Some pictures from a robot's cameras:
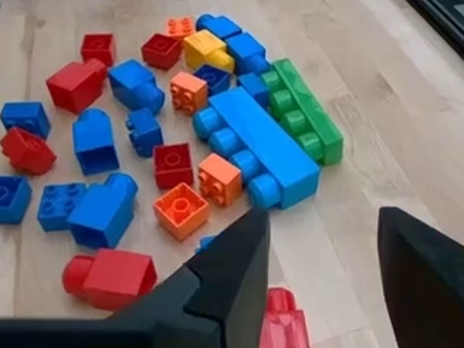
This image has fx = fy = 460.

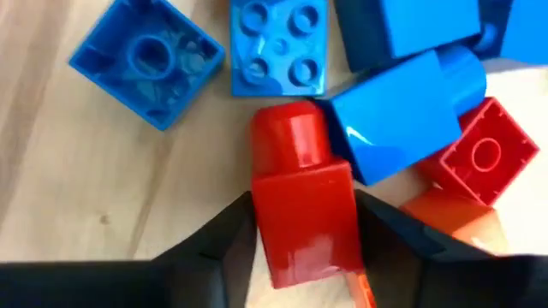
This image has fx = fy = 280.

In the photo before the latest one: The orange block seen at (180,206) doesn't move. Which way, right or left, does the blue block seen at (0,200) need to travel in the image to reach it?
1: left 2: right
2

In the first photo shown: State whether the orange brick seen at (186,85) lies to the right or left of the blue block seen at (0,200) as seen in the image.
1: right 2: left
1

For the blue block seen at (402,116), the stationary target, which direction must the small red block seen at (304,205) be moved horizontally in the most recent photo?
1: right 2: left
1

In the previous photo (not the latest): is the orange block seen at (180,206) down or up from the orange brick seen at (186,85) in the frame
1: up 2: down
2

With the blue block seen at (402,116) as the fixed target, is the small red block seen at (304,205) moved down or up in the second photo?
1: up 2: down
1

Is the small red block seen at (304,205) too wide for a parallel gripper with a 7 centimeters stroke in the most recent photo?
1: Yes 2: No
2

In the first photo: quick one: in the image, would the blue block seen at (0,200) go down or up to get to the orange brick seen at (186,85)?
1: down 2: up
2

